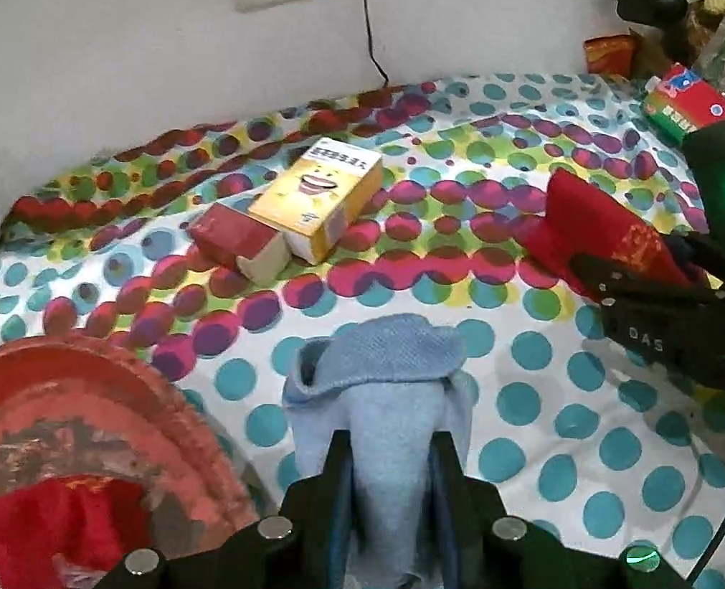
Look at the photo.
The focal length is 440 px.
How far away from the viewer does pixel column 679, row 51 sit?
[a] 56.7 centimetres [b] 92.7 centimetres [c] 34.7 centimetres [d] 21.3 centimetres

[c]

For pixel column 566, row 316 and pixel column 607, row 99, whose distance to the camera is larger?
[a] pixel column 566, row 316 [b] pixel column 607, row 99

[b]

Is pixel column 329, row 29 or is pixel column 330, row 176 the farther one from the camera?
[a] pixel column 329, row 29 [b] pixel column 330, row 176

[a]

is pixel column 427, row 3 further away than 10 centimetres from cam
[a] No [b] Yes

[b]

Pixel column 305, row 76 is less than 20 centimetres from camera, true?
[a] Yes [b] No

[b]

How far is pixel column 329, row 29 located from pixel column 566, row 316?
[a] 17.9 centimetres [b] 29.6 centimetres

[b]

